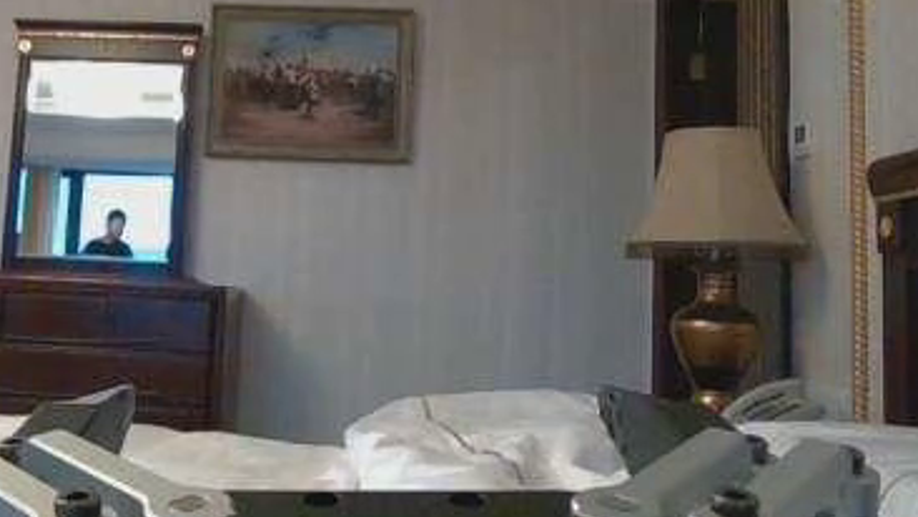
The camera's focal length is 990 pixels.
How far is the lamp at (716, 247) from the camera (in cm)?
239.6
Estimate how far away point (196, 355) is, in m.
3.214
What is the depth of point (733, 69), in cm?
349.5
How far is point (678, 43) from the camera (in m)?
3.625
